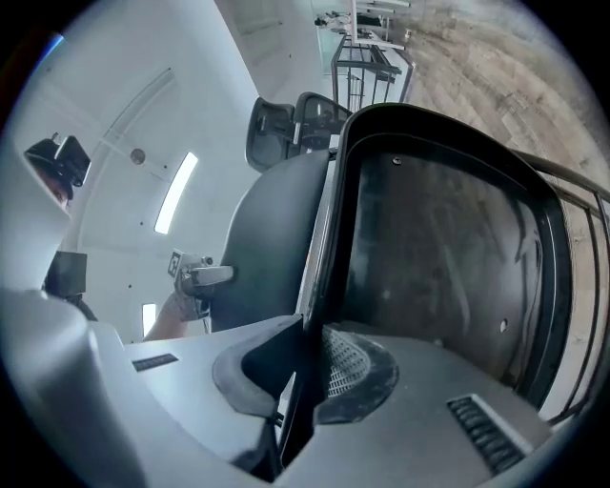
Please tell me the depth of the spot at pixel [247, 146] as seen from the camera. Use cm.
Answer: Somewhere near 42.6 cm.
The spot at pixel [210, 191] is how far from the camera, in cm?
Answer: It's 278.4 cm away.
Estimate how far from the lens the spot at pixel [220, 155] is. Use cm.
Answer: That's 273.6 cm.
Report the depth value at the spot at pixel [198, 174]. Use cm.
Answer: The camera is 238.9 cm from the spot at pixel [198, 174].
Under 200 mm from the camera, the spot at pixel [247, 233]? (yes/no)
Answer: No.
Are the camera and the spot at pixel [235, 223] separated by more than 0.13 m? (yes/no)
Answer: Yes.
